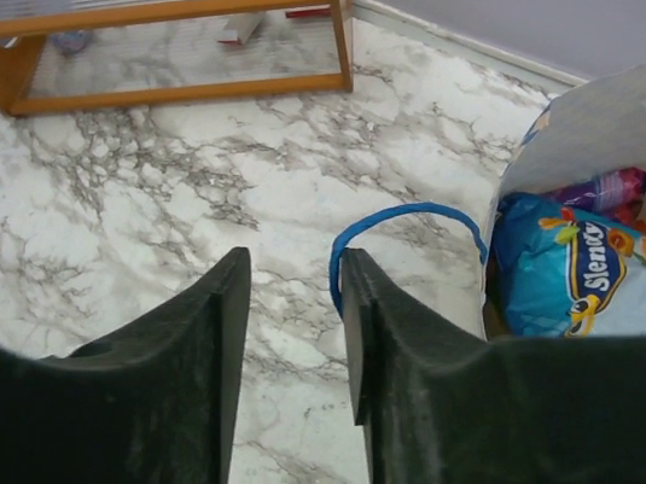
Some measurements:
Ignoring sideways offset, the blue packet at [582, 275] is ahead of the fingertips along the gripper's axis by 8 cm.
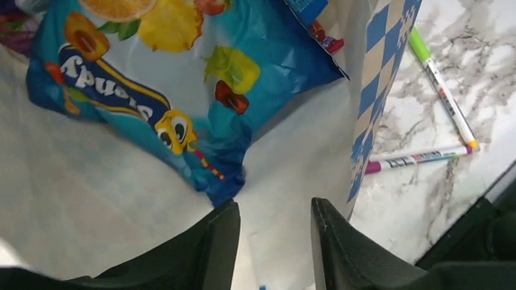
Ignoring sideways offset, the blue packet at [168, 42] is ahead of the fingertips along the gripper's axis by 13 cm.
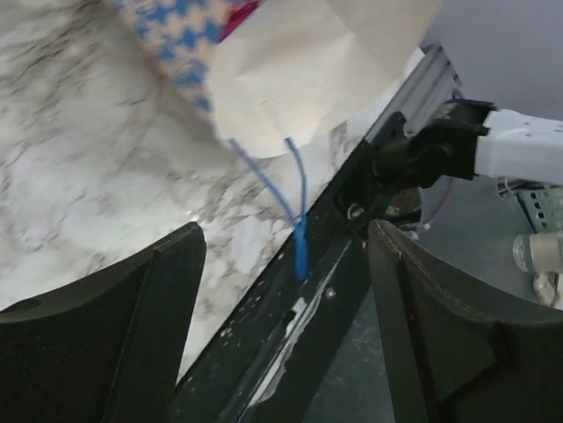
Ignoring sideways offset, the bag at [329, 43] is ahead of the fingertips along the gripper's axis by 27 cm.
